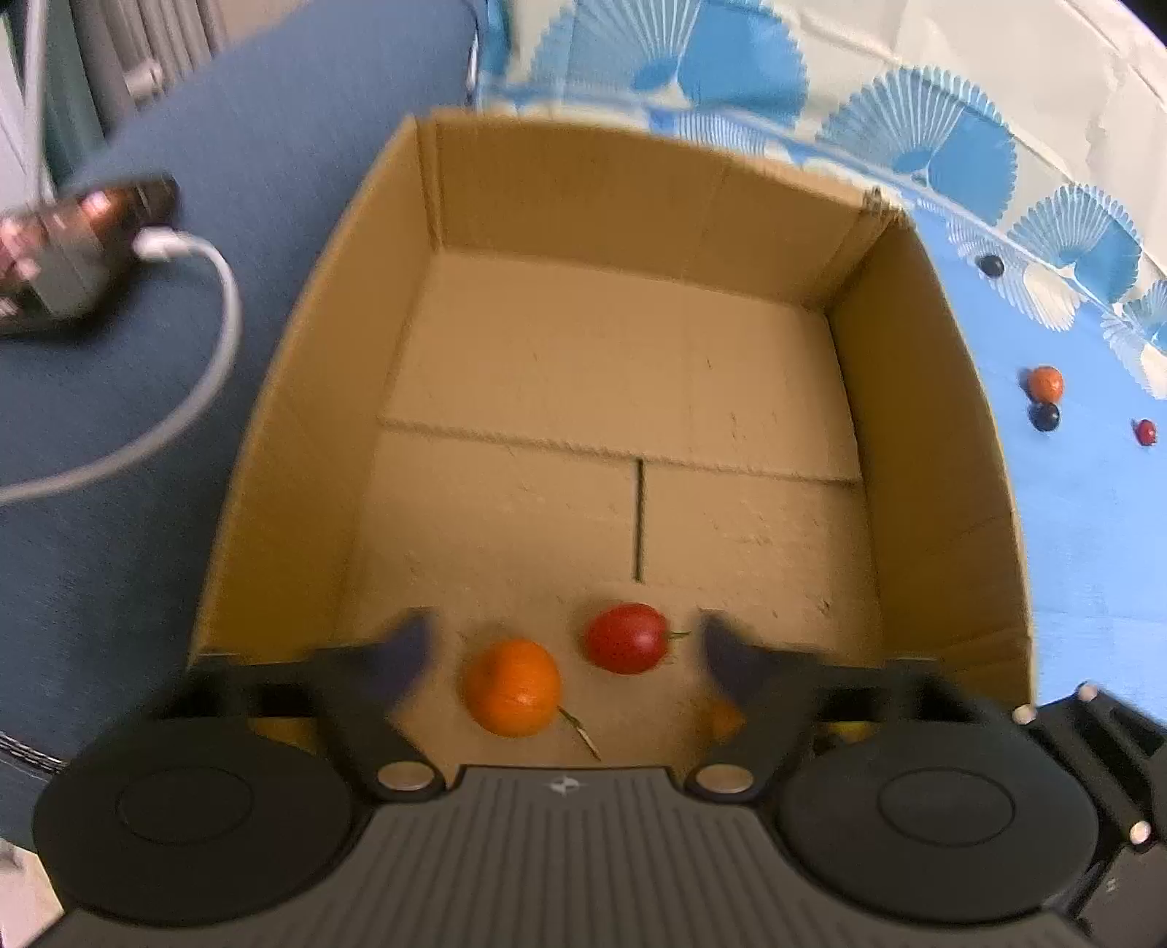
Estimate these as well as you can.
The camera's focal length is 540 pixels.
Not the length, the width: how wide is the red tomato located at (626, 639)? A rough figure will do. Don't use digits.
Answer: three centimetres
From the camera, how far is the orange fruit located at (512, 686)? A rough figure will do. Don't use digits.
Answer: nineteen centimetres
